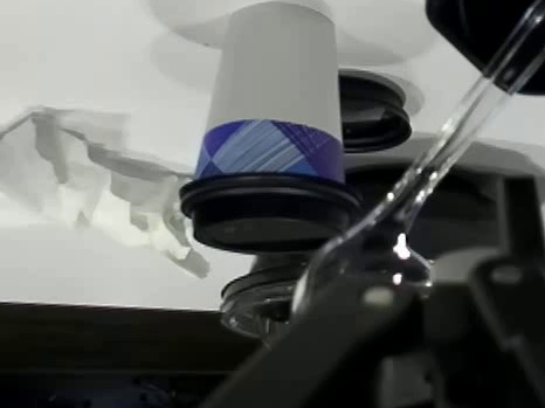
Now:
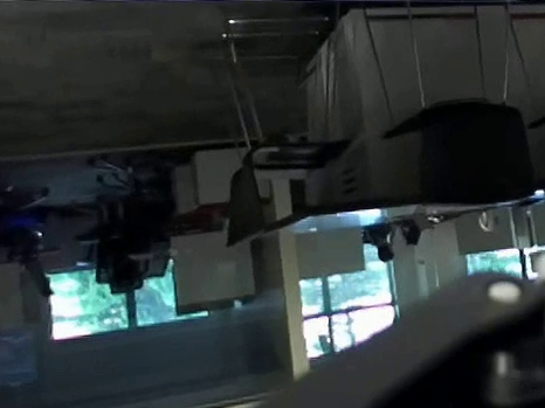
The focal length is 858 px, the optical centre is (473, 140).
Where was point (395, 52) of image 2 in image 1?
hidden
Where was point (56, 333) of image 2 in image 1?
out of view
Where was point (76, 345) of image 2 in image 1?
out of view
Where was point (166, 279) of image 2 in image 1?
out of view
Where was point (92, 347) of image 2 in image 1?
out of view
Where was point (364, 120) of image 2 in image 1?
hidden
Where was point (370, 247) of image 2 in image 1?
out of view
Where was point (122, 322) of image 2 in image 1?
out of view
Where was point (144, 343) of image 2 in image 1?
out of view
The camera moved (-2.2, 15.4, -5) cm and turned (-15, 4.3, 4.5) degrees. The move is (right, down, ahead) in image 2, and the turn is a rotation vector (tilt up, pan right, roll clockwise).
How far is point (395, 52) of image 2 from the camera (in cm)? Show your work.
Match in image 1: hidden, so can't triangulate
Estimated depth ~ 364.1 cm
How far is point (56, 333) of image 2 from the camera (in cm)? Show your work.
Match in image 1: out of view, so can't triangulate
Estimated depth ~ 669.4 cm
